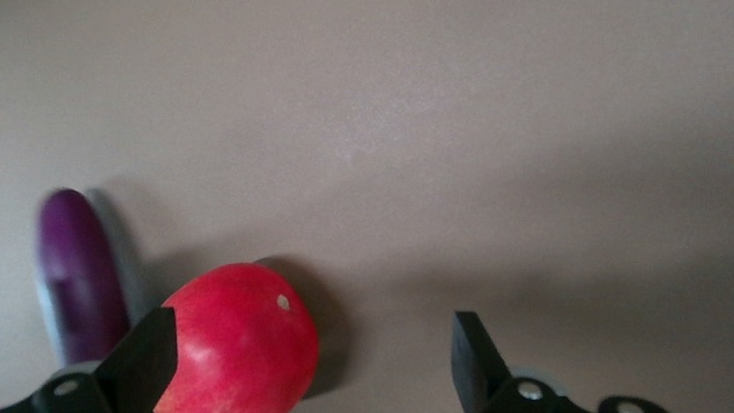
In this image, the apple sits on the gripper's left.
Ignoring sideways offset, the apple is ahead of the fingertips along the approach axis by 0.023 m.
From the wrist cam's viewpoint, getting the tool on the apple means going down.
